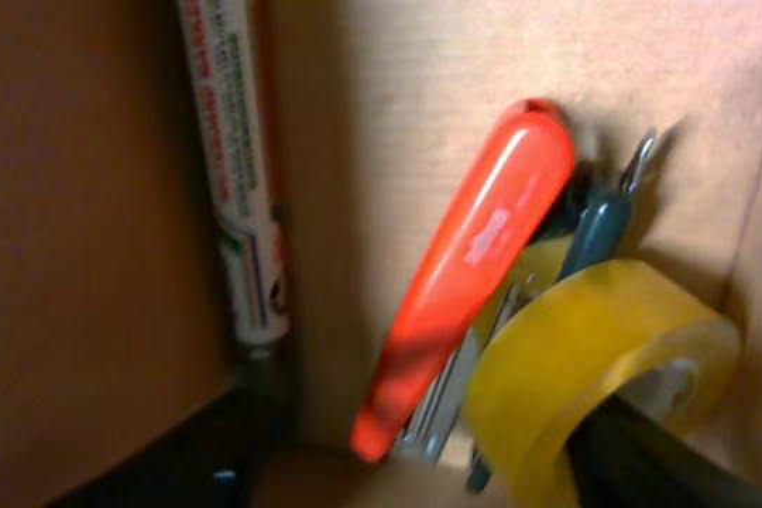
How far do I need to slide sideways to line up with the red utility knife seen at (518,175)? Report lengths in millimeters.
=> 19 millimeters right.
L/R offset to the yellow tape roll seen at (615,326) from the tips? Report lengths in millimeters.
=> 34 millimeters right.
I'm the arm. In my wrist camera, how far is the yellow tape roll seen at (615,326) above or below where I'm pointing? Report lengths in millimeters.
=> 28 millimeters up.
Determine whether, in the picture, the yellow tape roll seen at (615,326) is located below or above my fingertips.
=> Above.
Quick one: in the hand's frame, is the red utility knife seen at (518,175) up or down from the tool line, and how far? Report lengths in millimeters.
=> 49 millimeters up.
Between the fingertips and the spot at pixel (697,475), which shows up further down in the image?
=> The spot at pixel (697,475).
